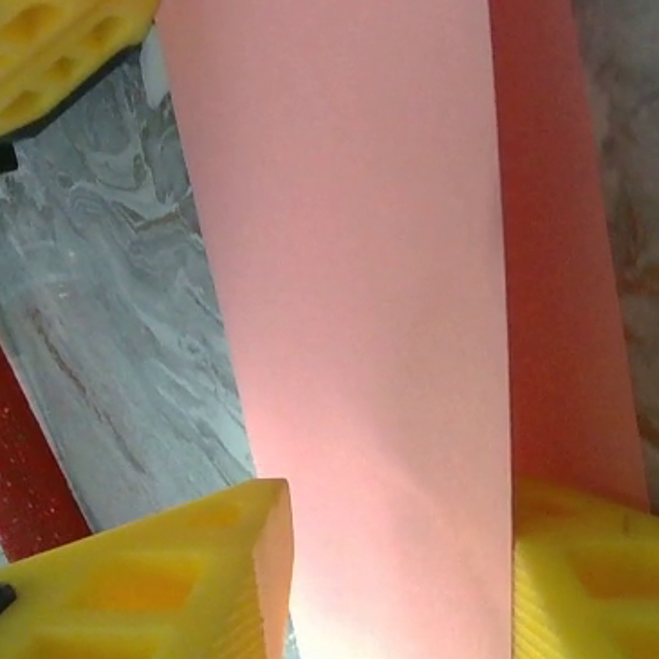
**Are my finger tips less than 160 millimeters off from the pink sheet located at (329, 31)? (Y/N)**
Y.

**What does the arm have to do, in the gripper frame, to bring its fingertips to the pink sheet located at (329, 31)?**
8 millimeters to the left, then 56 millimeters up, then 34 millimeters forward.

